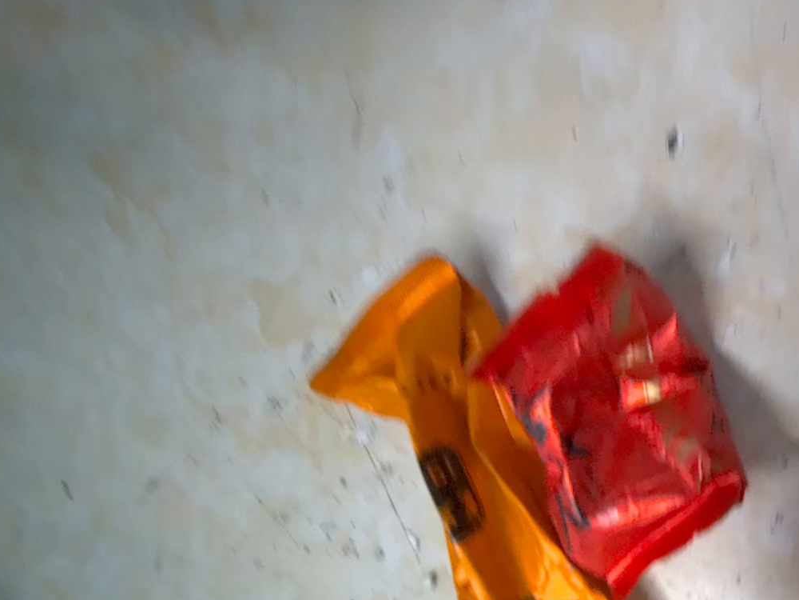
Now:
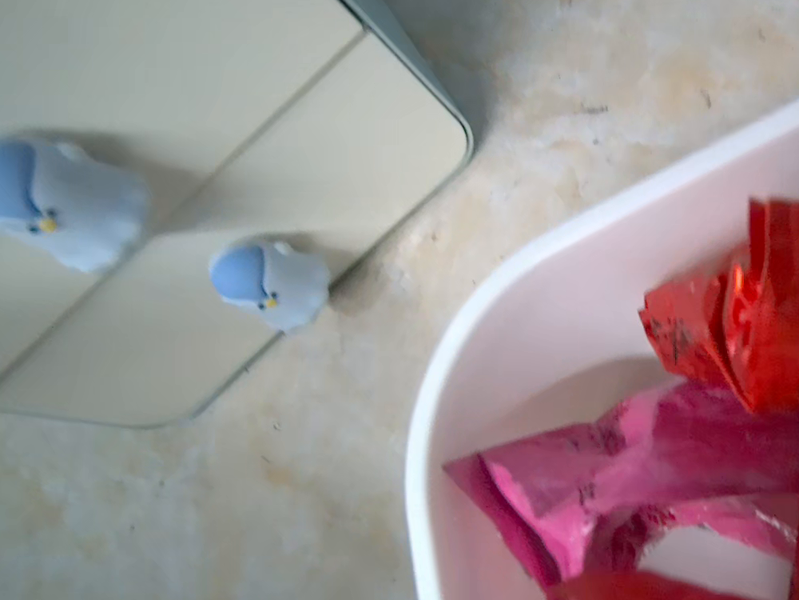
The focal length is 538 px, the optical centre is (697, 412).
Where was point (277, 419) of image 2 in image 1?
out of view
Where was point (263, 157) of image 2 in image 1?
out of view
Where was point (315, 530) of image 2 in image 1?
out of view
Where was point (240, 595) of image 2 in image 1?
out of view
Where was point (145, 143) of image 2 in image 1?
out of view
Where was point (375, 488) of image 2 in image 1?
out of view
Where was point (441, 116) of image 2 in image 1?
out of view
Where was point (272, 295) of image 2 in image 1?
out of view
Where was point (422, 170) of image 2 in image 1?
out of view
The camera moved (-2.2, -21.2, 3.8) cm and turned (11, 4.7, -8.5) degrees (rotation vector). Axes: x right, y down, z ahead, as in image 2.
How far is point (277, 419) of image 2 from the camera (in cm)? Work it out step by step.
Match in image 1: out of view, so can't triangulate
Depth ~ 21.1 cm
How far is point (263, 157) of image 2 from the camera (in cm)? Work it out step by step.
Match in image 1: out of view, so can't triangulate
Depth ~ 16.4 cm
